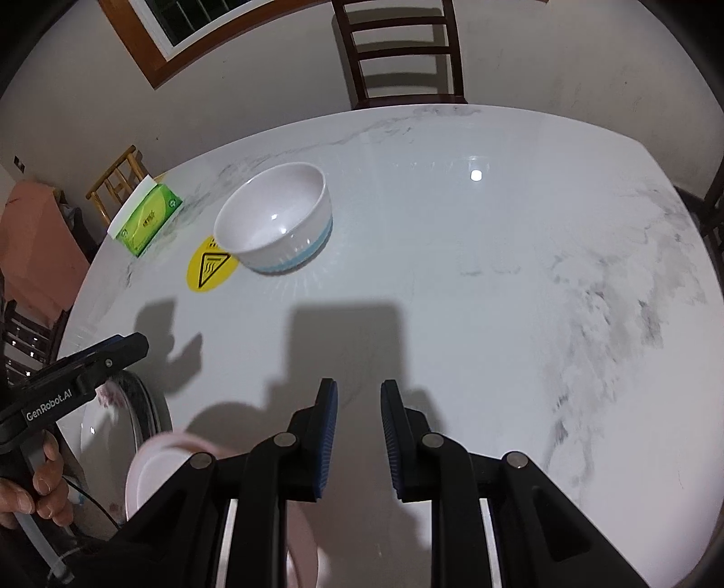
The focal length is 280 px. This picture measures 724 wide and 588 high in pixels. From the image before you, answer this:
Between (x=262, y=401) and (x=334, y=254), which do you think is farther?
(x=334, y=254)

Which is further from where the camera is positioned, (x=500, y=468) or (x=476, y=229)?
(x=476, y=229)

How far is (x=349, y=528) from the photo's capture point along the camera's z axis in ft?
0.504

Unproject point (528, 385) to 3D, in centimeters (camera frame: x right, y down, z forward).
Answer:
(12.2, 5.2, 16.6)

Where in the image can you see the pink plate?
[149, 470]

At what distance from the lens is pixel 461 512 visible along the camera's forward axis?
49 mm

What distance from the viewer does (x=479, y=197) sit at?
9.69 inches

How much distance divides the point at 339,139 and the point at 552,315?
1.194ft

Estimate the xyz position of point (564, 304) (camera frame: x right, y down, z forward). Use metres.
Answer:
(0.168, -0.007, 0.181)

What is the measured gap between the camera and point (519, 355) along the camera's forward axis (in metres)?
0.177

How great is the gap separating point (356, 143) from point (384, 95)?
0.709 meters

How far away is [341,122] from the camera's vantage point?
383 mm

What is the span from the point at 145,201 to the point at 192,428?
1.304 feet

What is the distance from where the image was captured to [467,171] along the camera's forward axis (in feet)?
0.872

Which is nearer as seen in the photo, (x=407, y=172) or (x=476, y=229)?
(x=476, y=229)

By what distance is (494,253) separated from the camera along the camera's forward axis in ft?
0.710

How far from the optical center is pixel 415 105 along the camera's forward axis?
0.363m

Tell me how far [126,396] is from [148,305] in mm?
155
